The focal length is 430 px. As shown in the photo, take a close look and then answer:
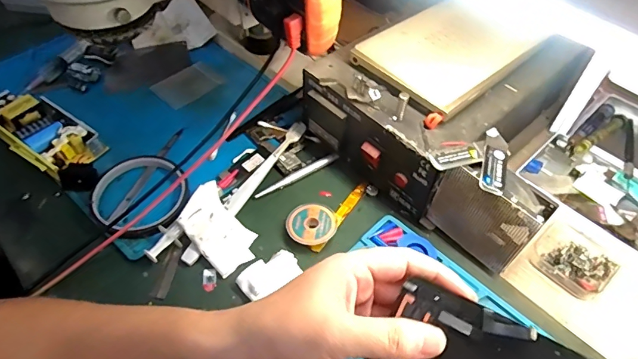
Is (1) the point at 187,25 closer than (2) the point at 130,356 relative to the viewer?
No

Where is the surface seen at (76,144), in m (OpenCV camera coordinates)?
(-0.240, -0.035, 0.427)

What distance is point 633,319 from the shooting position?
1.169 ft

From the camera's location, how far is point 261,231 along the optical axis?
39.6 cm

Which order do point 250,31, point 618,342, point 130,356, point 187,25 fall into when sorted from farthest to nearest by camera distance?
point 187,25 → point 250,31 → point 618,342 → point 130,356

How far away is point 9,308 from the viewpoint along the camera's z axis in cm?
28.9

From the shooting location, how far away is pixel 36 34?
0.562 metres

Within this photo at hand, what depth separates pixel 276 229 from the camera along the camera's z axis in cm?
39.6

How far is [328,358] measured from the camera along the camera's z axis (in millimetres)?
230

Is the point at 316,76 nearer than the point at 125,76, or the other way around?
the point at 316,76

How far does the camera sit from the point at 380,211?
0.416 m

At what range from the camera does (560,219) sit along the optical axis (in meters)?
0.408

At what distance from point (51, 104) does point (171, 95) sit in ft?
0.397

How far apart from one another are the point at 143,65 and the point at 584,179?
0.515 metres

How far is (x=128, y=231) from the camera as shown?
0.372 metres

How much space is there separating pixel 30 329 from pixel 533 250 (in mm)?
397

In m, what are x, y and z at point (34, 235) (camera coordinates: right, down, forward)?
(-0.251, 0.050, 0.381)

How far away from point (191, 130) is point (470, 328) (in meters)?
0.348

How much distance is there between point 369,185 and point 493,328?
20.9 centimetres

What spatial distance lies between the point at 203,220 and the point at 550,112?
1.295 ft

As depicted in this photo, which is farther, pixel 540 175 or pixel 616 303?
pixel 540 175

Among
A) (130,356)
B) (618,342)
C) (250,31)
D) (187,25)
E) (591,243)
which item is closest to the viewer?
(130,356)

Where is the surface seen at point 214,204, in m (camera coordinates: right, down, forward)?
(-0.096, 0.023, 0.397)
